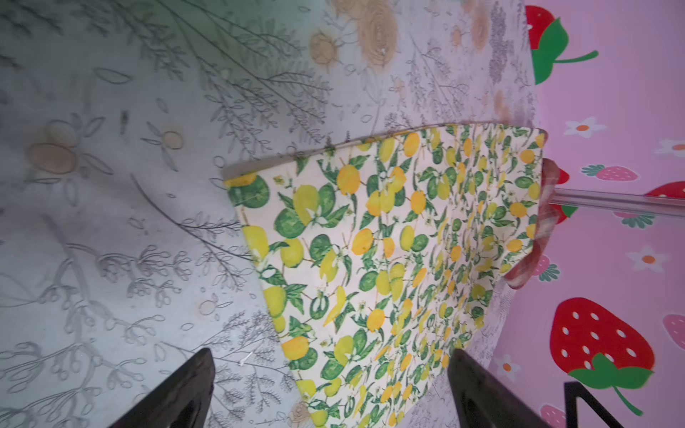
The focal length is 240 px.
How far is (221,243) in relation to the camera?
0.142 metres

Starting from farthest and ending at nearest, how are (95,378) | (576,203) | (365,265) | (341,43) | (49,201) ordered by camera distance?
(576,203) → (365,265) → (341,43) → (95,378) → (49,201)

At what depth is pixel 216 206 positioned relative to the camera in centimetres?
13.6

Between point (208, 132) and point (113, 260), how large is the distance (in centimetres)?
7.3

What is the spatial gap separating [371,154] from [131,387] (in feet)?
0.676

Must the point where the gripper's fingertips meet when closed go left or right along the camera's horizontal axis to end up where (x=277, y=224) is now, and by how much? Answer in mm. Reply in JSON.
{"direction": "left", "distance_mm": 36}

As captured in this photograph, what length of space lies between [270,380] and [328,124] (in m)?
0.185

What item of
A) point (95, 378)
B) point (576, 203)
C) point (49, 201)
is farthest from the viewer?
point (576, 203)

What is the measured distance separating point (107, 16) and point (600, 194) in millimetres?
942

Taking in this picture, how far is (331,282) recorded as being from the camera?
7.75 inches

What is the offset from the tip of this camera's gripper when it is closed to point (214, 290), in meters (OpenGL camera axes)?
(-0.071, 0.014, -0.051)

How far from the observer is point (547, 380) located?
1.942 feet

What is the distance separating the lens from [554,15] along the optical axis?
34.7 cm

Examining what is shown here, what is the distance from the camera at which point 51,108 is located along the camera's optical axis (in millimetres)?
92

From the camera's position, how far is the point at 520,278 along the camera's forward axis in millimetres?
504

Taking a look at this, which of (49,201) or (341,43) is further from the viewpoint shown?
(341,43)

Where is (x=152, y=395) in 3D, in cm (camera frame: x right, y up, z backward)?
(-5.3, -4.7, -7.0)

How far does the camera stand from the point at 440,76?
240 mm

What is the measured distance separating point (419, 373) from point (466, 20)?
408 millimetres

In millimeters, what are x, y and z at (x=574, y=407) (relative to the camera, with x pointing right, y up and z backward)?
(253, -179, -250)

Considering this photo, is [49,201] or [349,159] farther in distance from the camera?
[349,159]

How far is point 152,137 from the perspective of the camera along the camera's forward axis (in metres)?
0.112

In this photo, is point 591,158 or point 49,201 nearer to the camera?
point 49,201

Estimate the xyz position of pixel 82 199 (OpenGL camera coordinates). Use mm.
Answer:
(-107, 10, -102)

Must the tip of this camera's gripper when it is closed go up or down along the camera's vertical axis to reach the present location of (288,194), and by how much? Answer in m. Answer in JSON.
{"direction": "up", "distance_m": 0.069}

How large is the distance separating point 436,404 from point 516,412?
0.474 meters

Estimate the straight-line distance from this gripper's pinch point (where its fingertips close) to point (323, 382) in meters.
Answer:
0.146
